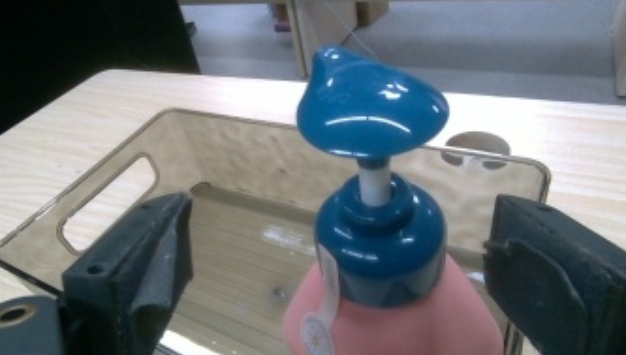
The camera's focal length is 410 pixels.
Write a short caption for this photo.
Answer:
Robot gripper near a pump bottle
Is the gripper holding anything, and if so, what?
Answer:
It doesn't appear to be holding anything.
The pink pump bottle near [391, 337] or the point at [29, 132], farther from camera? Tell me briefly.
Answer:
The point at [29, 132].
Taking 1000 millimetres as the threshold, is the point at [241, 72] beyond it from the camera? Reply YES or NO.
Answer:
YES
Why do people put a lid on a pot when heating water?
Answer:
A lid traps heat, so the water boils sooner.
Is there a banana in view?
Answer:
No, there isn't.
